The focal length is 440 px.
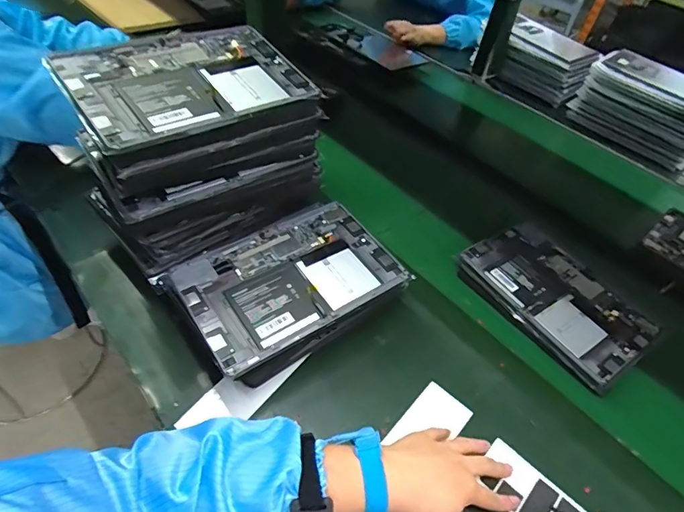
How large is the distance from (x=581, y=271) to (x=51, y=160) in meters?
0.876

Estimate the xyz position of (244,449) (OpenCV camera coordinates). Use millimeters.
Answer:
(-85, 169, 380)

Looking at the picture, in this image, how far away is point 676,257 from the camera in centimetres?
72.3

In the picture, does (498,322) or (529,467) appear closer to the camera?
(529,467)

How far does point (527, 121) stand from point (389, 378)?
35.20 inches

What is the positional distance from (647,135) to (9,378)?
1.754 metres

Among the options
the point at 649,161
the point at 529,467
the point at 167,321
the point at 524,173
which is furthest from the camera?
the point at 524,173

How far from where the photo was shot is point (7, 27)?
0.569 metres

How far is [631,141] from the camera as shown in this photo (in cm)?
97.3

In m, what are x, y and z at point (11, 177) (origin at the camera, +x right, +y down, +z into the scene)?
(-0.557, -0.133, 0.733)

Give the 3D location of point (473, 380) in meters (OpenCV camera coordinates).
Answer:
(0.165, 0.157, 0.548)

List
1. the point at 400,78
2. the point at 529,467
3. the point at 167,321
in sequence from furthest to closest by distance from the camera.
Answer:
the point at 400,78, the point at 167,321, the point at 529,467

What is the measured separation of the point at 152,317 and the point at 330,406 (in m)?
0.271

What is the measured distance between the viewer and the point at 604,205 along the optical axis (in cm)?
110.6

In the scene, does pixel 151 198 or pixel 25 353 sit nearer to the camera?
pixel 151 198

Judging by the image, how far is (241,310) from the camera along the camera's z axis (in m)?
0.499

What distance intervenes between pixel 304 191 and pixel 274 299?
17.7cm

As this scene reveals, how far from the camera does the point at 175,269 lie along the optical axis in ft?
1.752

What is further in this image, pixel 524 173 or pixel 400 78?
pixel 524 173

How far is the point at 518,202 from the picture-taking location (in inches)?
47.06

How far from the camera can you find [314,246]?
0.578m

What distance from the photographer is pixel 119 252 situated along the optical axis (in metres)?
0.618

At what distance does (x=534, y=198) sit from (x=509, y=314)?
0.785 meters
